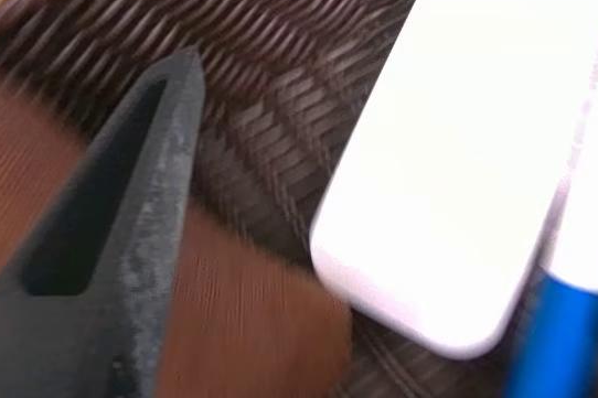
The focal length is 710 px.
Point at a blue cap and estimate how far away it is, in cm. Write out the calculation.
Position in the image: (553, 369)
Endpoints: (518, 348), (594, 371)
Size in pixels = sqrt((594 - 518)^2 + (371 - 348)^2) = 79 px
Physical size ≈ 2.0 cm
Distance from the camera = focal length * physical size / size in pixels = 710 * 2.0 / 79 = 18.0 cm
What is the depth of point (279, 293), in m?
0.198
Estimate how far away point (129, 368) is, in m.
0.076
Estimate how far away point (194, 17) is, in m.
0.212
